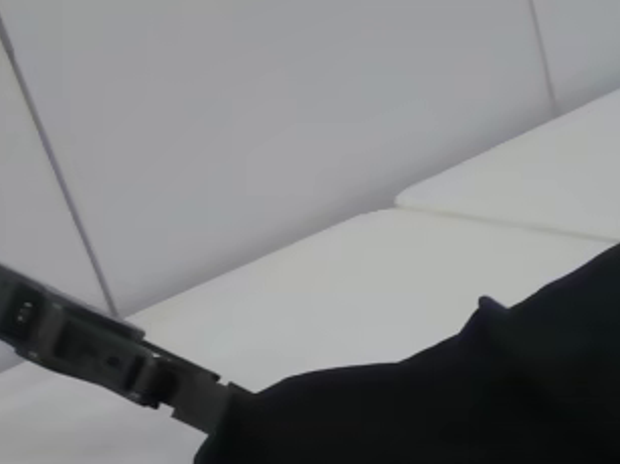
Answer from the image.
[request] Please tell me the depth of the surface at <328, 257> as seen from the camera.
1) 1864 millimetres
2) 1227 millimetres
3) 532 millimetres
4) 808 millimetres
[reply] 4
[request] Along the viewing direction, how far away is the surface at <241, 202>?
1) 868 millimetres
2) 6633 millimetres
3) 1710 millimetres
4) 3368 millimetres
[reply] 1
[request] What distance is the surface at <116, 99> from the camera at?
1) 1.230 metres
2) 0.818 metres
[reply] 2
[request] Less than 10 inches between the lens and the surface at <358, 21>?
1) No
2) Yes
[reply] 1
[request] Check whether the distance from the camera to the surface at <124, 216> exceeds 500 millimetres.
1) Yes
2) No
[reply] 1
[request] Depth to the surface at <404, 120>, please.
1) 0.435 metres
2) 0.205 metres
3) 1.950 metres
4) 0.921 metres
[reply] 4
